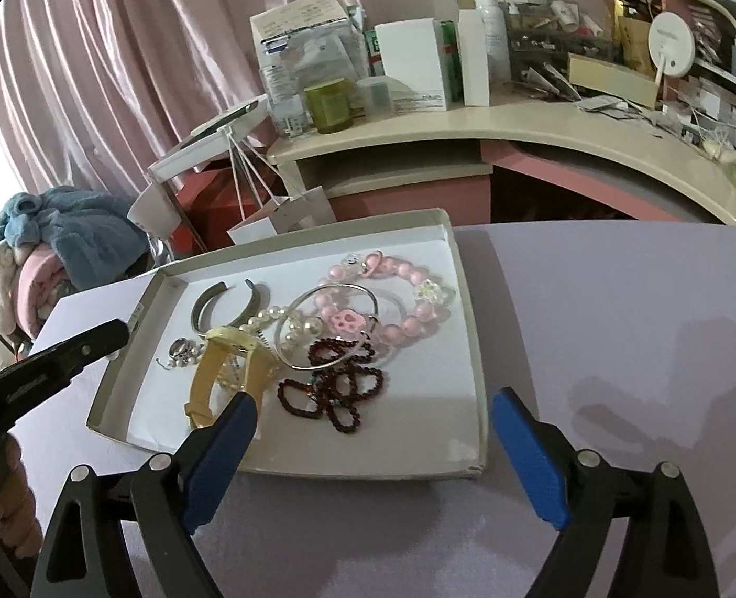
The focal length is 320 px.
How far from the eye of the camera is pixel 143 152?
0.792 m

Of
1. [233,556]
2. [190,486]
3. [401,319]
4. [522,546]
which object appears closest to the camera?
[190,486]

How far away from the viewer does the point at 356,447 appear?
0.528 ft

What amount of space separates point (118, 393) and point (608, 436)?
1.197ft

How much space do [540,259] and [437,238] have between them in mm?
83

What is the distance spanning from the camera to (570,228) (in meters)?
0.232

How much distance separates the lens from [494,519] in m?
0.119

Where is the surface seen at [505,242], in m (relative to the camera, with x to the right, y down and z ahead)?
(0.109, -0.045, 0.238)

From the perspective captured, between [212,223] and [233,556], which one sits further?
[212,223]

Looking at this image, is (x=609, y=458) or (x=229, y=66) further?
(x=229, y=66)

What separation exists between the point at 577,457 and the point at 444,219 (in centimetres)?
20.0

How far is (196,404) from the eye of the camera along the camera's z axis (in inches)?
6.96

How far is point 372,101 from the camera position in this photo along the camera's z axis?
52.8cm

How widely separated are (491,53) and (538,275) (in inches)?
25.88

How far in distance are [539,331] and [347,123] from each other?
50.7 cm

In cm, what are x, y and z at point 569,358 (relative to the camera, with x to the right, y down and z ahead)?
(12.0, 3.5, 16.3)

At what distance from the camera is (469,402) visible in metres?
0.162

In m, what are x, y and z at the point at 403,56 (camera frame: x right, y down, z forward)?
(0.060, -0.434, 0.456)

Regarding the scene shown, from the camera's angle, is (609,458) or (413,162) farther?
(413,162)

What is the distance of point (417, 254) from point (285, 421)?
0.151 metres

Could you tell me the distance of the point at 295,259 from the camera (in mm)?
278

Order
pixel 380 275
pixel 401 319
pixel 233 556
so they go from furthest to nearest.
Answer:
1. pixel 380 275
2. pixel 401 319
3. pixel 233 556

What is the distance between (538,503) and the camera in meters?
0.065
